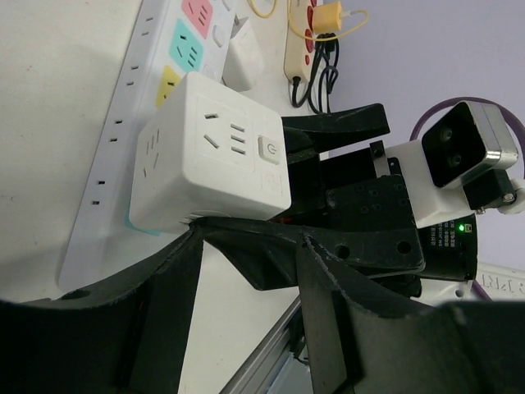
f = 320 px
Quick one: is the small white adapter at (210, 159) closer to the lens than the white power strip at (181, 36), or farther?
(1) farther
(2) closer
2
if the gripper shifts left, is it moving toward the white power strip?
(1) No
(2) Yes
2
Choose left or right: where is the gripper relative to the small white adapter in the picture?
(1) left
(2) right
2
